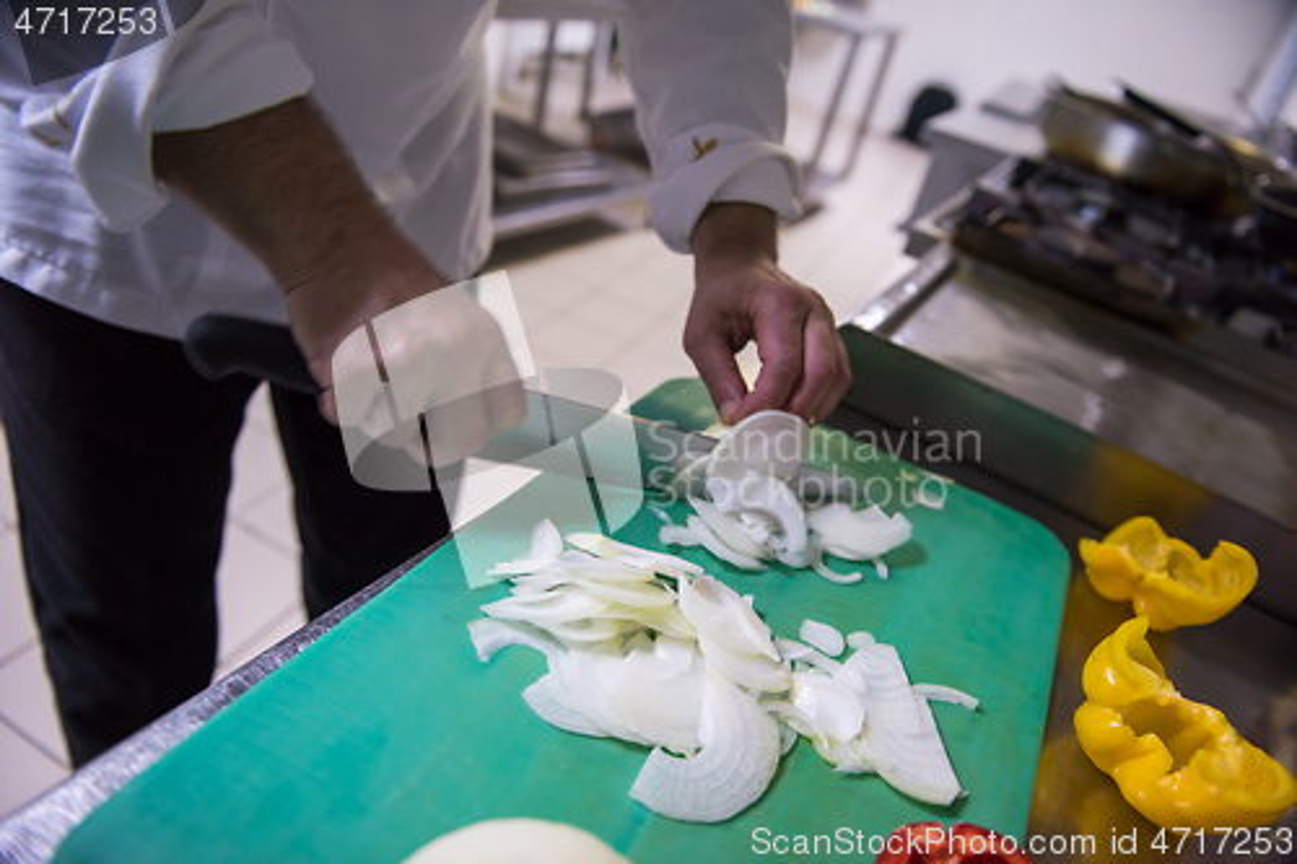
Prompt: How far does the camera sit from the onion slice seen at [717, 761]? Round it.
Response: 38 centimetres, roughly.

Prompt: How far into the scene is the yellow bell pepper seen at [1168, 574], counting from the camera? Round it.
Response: 51 centimetres.

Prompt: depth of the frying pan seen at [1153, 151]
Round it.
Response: Roughly 104 centimetres from the viewpoint.

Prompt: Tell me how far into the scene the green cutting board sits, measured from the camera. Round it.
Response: It's 38 centimetres away.

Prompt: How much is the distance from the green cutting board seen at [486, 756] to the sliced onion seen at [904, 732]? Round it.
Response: Just about 19 centimetres.

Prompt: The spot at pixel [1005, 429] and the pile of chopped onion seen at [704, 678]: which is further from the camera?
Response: That's the spot at pixel [1005, 429].

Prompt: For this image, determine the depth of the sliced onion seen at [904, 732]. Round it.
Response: It's roughly 42 centimetres from the lens.

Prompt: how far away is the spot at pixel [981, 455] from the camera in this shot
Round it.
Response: The camera is 62 centimetres from the spot at pixel [981, 455].

